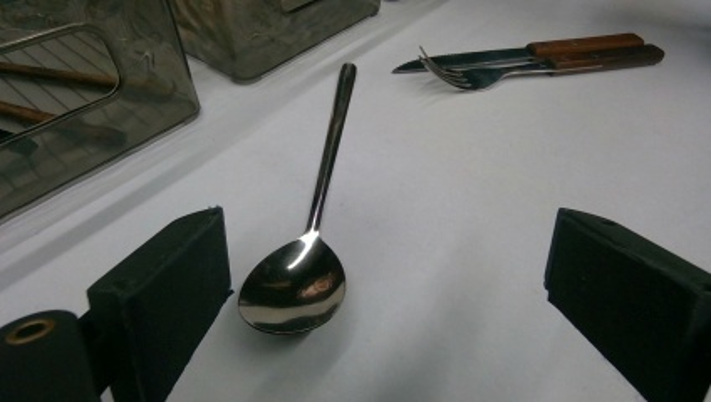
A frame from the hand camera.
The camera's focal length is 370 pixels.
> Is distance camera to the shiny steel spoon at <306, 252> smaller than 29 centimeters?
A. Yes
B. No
A
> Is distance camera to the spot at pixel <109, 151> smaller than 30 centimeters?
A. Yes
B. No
A
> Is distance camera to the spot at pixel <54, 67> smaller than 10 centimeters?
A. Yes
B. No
B
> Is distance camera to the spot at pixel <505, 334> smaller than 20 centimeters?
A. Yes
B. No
A
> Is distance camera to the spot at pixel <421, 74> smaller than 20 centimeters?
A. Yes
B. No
B
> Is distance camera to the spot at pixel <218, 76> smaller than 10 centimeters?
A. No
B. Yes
A
